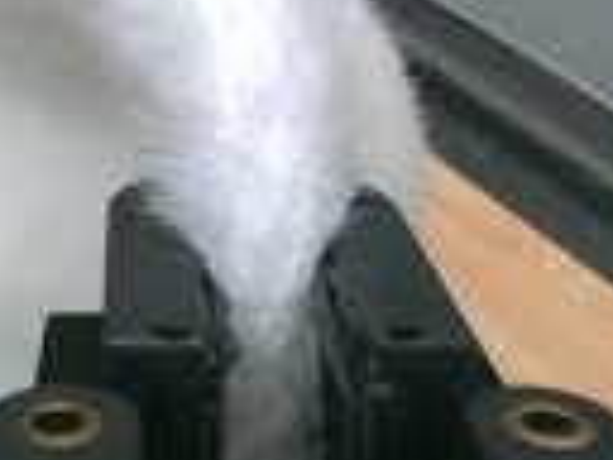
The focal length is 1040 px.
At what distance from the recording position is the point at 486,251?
0.52 m

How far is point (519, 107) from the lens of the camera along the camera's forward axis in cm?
161.6

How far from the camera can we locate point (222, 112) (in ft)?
0.34

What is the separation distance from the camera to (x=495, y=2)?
1615 millimetres

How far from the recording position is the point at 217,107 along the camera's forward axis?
0.339ft

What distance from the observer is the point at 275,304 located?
0.09 meters

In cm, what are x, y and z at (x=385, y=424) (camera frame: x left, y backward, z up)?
(-0.6, -8.0, -1.5)

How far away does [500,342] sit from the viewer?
0.48 metres

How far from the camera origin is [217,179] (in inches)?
3.90

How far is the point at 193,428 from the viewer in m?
0.08
